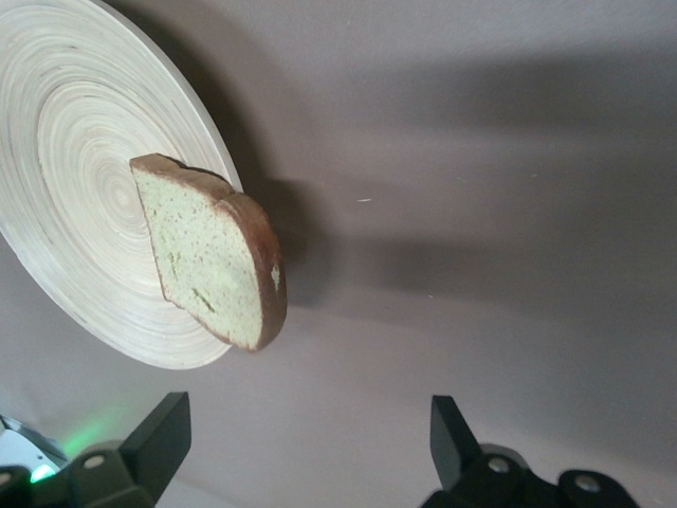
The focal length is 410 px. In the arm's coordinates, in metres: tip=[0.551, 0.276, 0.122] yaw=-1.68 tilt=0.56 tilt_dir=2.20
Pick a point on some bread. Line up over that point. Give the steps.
Bread: at (217, 254)
Where the gripper would land: (405, 263)
Offset right in the image ≈ -0.097 m
Offset up in the image ≈ 0.016 m
Image right, in the arm's axes = (cos(yaw), sin(yaw)) = (cos(-1.68), sin(-1.68)) = (-0.109, -0.994)
Image up, in the arm's axes = (-sin(yaw), cos(yaw)) = (0.994, -0.109)
Move = offset right × image right + offset up × image up = -0.097 × (-0.109, -0.994) + 0.016 × (0.994, -0.109) = (0.026, 0.095) m
New position = tip + move = (0.551, 0.276) + (0.026, 0.095) = (0.577, 0.371) m
Length of the move = √(0.026² + 0.095²) = 0.098 m
Lined up to begin with (within 0.02 m)? 0.098 ≥ 0.02, so no
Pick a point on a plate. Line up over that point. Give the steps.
Plate: at (92, 95)
Where the gripper would land: (405, 263)
Offset right in the image ≈ -0.236 m
Offset up in the image ≈ 0.096 m
Image right, in the arm's axes = (cos(yaw), sin(yaw)) = (cos(-1.68), sin(-1.68)) = (-0.109, -0.994)
Image up, in the arm's axes = (-sin(yaw), cos(yaw)) = (0.994, -0.109)
Move = offset right × image right + offset up × image up = -0.236 × (-0.109, -0.994) + 0.096 × (0.994, -0.109) = (0.121, 0.224) m
New position = tip + move = (0.551, 0.276) + (0.121, 0.224) = (0.672, 0.500) m
Length of the move = √(0.121² + 0.224²) = 0.255 m
Lined up to begin with (within 0.02 m)? 0.255 ≥ 0.02, so no
